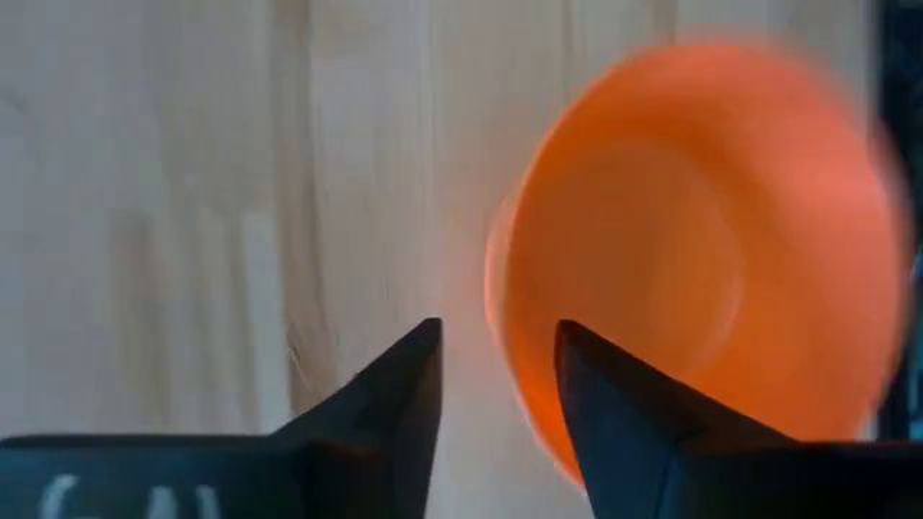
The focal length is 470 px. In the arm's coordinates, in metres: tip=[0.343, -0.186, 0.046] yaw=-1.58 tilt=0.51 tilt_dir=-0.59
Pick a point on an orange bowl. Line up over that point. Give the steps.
Orange bowl: at (705, 245)
Going straight down, the gripper lands at: (482, 340)
Gap right in the image ~ 0.071 m
Gap up in the image ~ 0.028 m
Image right, in the arm's axes = (cos(yaw), sin(yaw)) = (cos(-1.58), sin(-1.58)) = (-0.009, -1.000)
Image up, in the arm's axes = (-sin(yaw), cos(yaw)) = (1.000, -0.009)
Move = gap right * image right + gap up * image up = 0.071 * (-0.009, -1.000) + 0.028 * (1.000, -0.009) = (0.027, -0.071) m
New position = tip + move = (0.343, -0.186) + (0.027, -0.071) = (0.370, -0.257) m
Distance to move = sqrt(0.027**2 + (-0.071)**2) = 0.076 m
Lined up before moving (within 0.02 m)? 0.076 >= 0.02, so no
